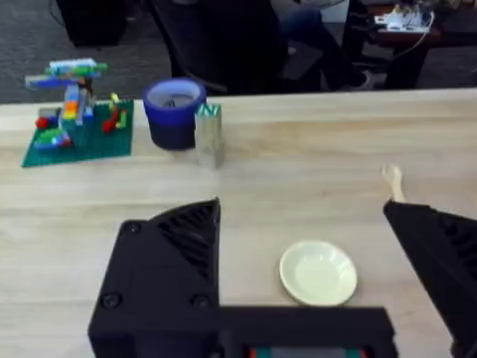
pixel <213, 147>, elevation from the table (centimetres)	4.1
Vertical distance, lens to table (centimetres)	34.6
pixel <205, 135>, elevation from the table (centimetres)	6.1
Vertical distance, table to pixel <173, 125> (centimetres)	4.8
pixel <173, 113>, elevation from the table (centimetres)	6.8
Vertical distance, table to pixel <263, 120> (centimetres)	0.0
